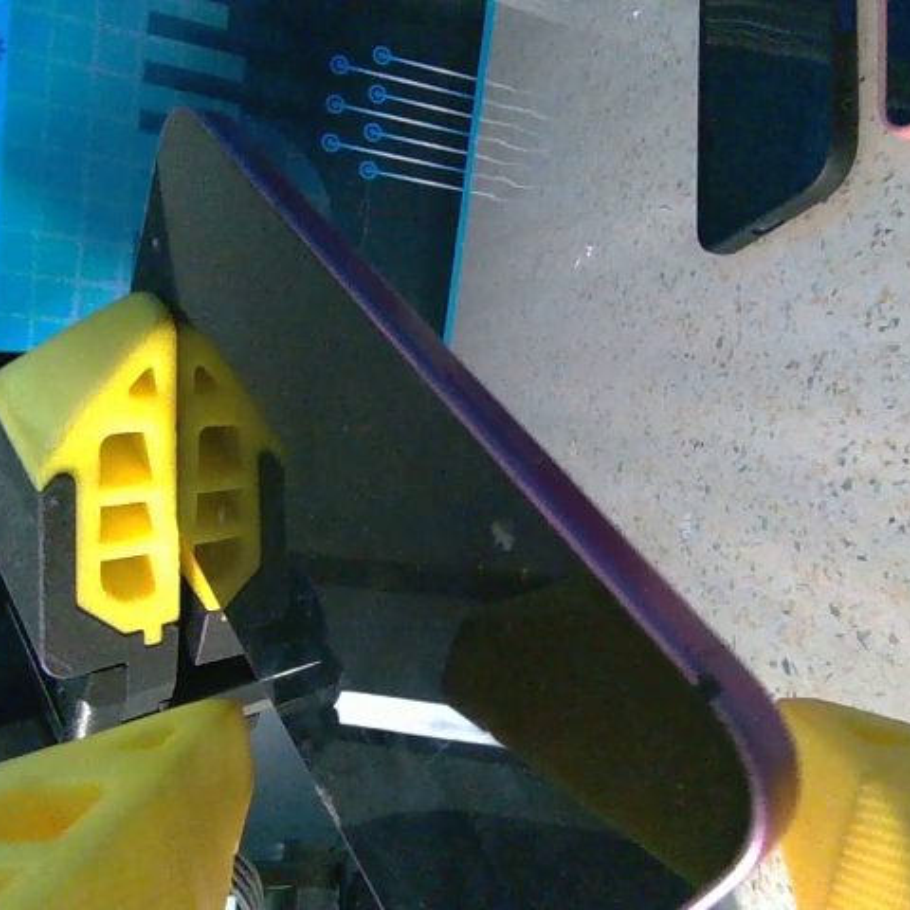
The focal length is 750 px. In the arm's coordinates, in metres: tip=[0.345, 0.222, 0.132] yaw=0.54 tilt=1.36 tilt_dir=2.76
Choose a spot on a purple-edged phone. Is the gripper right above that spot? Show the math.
Purple-edged phone: pixel (537, 738)
Where the gripper would land: (506, 738)
Error right in the image: about 0.017 m
Error up in the image: about -0.001 m
Image right, in the arm's axes = (cos(yaw), sin(yaw)) = (cos(0.54), sin(0.54)) = (0.858, 0.514)
Image up, in the arm's axes = (-sin(yaw), cos(yaw)) = (-0.514, 0.858)
Move = error right * image right + error up * image up = 0.017 * (0.858, 0.514) + (-0.001) * (-0.514, 0.858) = (0.015, 0.008) m
New position = tip + move = (0.345, 0.222) + (0.015, 0.008) = (0.360, 0.230) m
Distance to move = sqrt(0.015^2 + 0.008^2) = 0.017 m
Lined up (within 0.02 m)? 0.017 < 0.02, so yes
